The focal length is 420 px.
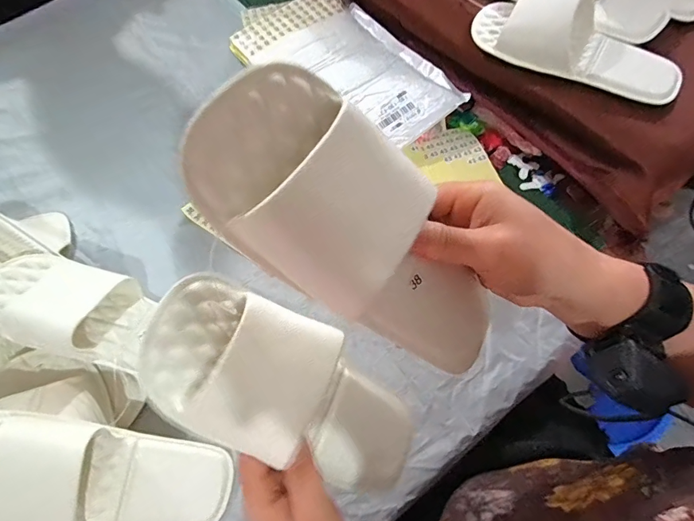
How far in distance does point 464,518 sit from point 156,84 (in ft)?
2.319

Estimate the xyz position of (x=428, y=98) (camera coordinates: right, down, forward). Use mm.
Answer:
(107, -214, 551)

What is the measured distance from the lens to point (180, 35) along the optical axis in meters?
0.699

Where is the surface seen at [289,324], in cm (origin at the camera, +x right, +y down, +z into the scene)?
(-3.9, 4.3, 28.0)

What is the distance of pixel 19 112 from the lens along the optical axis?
654 mm

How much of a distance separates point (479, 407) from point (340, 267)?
31.4 centimetres

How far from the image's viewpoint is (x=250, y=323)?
0.876 ft

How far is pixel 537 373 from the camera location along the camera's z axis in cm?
44.9

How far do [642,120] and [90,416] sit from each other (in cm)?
64.7

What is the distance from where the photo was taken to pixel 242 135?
196mm

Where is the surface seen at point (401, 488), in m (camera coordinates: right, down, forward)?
(0.054, 0.224, 0.411)

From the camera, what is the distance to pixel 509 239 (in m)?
0.242

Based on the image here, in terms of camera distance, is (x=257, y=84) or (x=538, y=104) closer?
(x=257, y=84)

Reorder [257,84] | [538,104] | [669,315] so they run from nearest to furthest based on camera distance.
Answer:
[257,84]
[669,315]
[538,104]

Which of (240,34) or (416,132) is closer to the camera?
(416,132)

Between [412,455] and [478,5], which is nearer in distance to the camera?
[412,455]

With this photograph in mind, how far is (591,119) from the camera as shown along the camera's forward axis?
0.464 metres

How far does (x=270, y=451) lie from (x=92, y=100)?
0.642 metres

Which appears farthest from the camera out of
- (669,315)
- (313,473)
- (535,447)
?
(535,447)

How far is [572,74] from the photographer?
467 millimetres

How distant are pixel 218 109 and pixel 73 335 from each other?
33.5cm

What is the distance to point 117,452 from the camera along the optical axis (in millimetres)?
384

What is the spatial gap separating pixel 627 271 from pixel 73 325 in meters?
0.469
